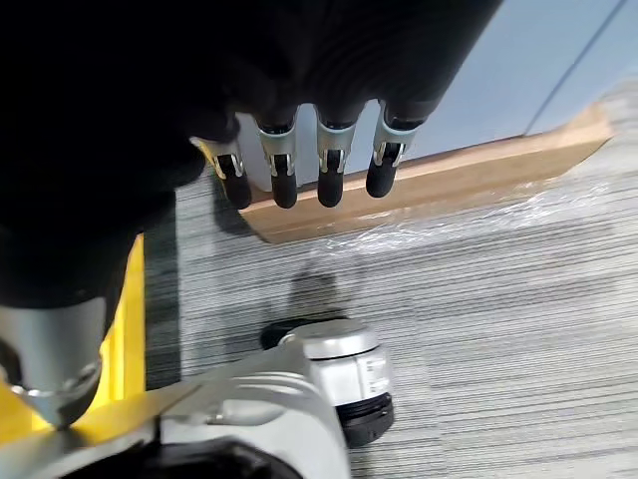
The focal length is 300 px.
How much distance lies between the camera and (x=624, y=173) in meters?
0.505

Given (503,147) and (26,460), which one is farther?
(503,147)

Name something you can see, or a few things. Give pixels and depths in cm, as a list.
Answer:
- wrapped board [450, 190]: 45.0 cm

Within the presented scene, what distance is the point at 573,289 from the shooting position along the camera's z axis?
48.7cm

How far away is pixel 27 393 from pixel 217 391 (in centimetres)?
6.2

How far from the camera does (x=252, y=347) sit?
539mm

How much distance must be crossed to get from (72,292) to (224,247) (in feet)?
1.782

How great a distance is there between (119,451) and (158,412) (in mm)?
19

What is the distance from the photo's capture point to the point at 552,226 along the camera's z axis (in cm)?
50.9

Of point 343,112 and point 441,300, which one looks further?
point 441,300

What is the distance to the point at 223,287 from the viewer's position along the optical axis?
57.6cm

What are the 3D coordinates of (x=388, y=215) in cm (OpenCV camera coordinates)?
(13.2, -6.0, 51.0)

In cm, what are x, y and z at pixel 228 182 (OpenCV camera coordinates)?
(-5.4, -4.5, 19.8)

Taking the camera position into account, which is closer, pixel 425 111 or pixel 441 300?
pixel 425 111

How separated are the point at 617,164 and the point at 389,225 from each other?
401mm

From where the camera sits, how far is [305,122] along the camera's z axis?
256 mm

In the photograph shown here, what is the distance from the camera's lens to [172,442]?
96 millimetres

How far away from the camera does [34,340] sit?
2.76 inches
